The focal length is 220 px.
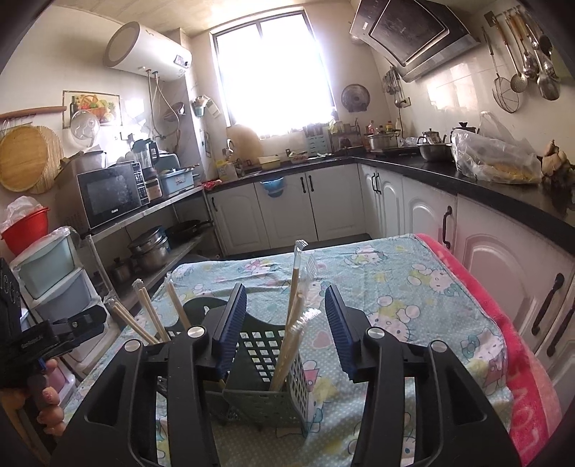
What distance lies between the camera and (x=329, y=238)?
182.2 centimetres

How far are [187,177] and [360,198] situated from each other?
1389mm

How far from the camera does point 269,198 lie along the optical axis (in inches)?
68.24

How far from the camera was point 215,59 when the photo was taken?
1.818 meters

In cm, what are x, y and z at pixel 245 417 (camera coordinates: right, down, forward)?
(-4.5, 20.2, 18.1)

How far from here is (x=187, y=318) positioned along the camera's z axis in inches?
8.43

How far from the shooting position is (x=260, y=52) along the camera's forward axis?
1816 mm

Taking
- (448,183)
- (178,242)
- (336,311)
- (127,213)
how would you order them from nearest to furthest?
1. (336,311)
2. (448,183)
3. (127,213)
4. (178,242)

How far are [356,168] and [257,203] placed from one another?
0.831 m

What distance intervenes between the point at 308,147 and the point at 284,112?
1.525 ft

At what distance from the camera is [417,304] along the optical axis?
326mm

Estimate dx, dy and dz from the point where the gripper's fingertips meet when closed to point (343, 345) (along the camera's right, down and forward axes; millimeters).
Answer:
(21, 6, -53)

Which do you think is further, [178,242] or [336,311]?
[178,242]

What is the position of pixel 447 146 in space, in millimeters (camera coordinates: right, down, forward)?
(566, -315, 570)

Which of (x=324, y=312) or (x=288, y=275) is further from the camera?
(x=288, y=275)

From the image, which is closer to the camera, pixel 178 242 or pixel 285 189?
pixel 178 242

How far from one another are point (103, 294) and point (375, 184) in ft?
5.535

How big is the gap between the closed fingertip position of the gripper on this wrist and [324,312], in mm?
275

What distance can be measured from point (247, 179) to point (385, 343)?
5.697 feet

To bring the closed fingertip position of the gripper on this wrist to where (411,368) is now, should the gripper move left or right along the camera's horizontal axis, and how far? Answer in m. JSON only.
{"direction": "right", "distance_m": 0.044}

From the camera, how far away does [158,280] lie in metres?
1.123

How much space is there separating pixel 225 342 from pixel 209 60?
9.123 ft

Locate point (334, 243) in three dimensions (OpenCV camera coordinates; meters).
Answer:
(0.400, 0.061, 1.801)

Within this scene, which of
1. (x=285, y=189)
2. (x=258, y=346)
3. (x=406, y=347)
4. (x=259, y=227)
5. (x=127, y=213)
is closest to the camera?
(x=406, y=347)

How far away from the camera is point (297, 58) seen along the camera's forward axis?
1.803 meters

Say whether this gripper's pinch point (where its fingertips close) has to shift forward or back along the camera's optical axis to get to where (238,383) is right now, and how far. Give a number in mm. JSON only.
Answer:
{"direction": "forward", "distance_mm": 55}

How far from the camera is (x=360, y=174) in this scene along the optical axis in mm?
1562
